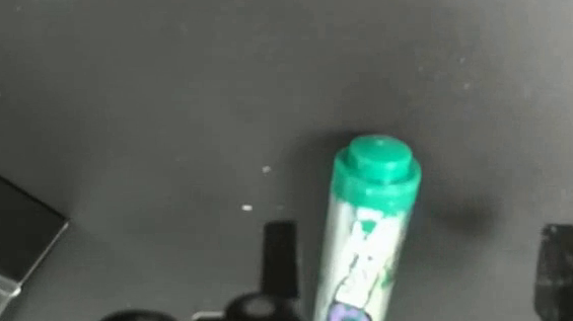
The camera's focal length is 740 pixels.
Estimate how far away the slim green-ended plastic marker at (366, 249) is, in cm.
17.8
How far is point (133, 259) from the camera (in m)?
0.213
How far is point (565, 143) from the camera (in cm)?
17.5
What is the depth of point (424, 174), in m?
0.185
